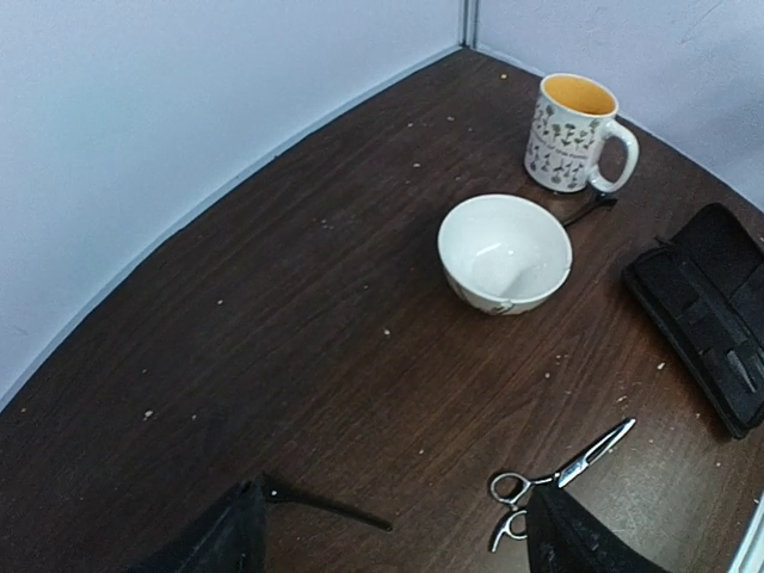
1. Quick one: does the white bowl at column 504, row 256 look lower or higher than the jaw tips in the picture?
The white bowl at column 504, row 256 is higher in the picture.
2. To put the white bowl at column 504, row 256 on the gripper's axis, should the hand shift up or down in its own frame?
In gripper coordinates, pointing straight at the white bowl at column 504, row 256 requires the gripper to move down.
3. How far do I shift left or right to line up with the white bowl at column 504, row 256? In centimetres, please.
Laterally, the white bowl at column 504, row 256 lies away from the gripper tips by 10.4 centimetres right.
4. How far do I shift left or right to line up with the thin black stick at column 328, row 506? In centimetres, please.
Laterally, the thin black stick at column 328, row 506 lies away from the gripper tips by 5.4 centimetres left.
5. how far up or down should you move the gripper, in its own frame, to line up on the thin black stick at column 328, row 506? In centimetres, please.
In gripper coordinates, the vertical correction needed to align with the thin black stick at column 328, row 506 is 18.8 centimetres down.
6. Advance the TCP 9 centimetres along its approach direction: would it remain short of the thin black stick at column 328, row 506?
yes
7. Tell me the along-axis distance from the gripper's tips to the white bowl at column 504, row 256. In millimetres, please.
Counting only the direction the gripper points, the white bowl at column 504, row 256 is ahead of the jaw tips by 298 millimetres.
